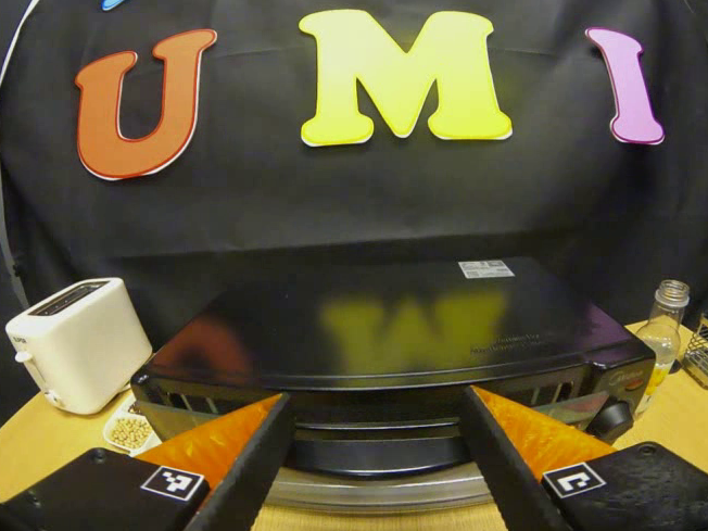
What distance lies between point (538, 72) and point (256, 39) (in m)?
0.478

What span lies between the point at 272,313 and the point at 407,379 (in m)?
0.124

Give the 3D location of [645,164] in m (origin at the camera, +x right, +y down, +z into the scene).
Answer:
(0.547, -0.215, 0.456)

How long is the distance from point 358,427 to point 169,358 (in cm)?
12.1

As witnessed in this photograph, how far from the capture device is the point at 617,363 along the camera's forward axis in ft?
0.452

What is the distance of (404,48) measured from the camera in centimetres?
44.8

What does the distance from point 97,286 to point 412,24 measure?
0.679 meters

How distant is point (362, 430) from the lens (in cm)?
15.9

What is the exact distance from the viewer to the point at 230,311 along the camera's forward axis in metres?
0.251

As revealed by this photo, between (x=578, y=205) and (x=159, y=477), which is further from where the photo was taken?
(x=578, y=205)

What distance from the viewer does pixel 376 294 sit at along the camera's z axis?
26.1cm

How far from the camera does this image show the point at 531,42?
43.2 centimetres

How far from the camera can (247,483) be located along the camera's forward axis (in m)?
0.085

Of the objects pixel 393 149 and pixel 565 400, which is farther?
pixel 393 149

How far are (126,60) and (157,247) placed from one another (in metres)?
0.396

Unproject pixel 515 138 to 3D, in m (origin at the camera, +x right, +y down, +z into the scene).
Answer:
(0.252, -0.228, 0.471)

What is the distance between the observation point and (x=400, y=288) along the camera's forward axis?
26.9 centimetres

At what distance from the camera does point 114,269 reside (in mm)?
510

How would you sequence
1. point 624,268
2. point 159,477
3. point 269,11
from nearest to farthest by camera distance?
point 159,477 → point 269,11 → point 624,268

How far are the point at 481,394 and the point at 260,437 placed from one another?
9.3cm

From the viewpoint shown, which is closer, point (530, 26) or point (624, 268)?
point (530, 26)

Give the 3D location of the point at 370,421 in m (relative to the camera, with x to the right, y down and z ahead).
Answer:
(0.007, 0.090, 0.159)

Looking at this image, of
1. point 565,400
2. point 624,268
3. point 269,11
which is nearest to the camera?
point 565,400
